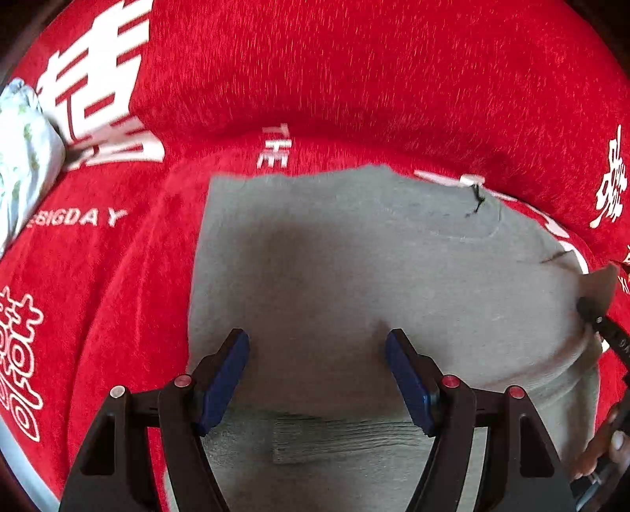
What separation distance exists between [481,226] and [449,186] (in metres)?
0.063

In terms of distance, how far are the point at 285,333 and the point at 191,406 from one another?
2.83 inches

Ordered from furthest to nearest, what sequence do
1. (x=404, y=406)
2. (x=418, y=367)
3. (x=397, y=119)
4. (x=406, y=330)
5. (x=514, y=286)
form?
(x=397, y=119), (x=514, y=286), (x=406, y=330), (x=404, y=406), (x=418, y=367)

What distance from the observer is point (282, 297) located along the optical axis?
0.141m

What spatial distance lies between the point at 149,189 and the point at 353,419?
322mm

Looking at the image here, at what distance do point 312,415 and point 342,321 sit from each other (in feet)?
0.188

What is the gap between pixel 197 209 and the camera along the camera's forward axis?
0.200 metres

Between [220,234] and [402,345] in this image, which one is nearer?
[402,345]

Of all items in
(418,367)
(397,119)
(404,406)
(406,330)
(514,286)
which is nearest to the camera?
(418,367)

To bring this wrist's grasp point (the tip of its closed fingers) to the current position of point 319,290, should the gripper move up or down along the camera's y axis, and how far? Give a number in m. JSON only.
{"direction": "up", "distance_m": 0.021}

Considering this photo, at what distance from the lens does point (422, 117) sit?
0.603ft

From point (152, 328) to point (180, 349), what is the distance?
30 millimetres

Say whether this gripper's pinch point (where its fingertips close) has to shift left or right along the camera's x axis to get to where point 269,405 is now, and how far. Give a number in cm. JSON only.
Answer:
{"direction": "left", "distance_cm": 2.4}

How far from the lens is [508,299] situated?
15.8cm

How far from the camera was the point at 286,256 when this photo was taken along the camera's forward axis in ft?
0.513

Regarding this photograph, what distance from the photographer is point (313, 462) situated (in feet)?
0.314

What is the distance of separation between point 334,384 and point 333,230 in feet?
0.346

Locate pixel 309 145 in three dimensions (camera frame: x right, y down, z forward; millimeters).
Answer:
(-9, -143, 257)

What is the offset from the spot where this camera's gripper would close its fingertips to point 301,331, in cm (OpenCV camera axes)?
(-0.8, 0.0, 0.2)

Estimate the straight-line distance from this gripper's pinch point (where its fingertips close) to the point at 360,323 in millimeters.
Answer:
28

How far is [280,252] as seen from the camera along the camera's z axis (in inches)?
6.19

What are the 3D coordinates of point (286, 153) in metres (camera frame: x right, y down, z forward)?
(-0.035, -0.131, 0.252)

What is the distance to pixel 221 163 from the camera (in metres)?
0.246

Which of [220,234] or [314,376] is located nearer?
[314,376]

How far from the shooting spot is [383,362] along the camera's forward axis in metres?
0.127

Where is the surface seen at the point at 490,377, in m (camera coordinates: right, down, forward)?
(0.121, 0.076, 0.124)

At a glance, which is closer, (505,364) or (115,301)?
(505,364)
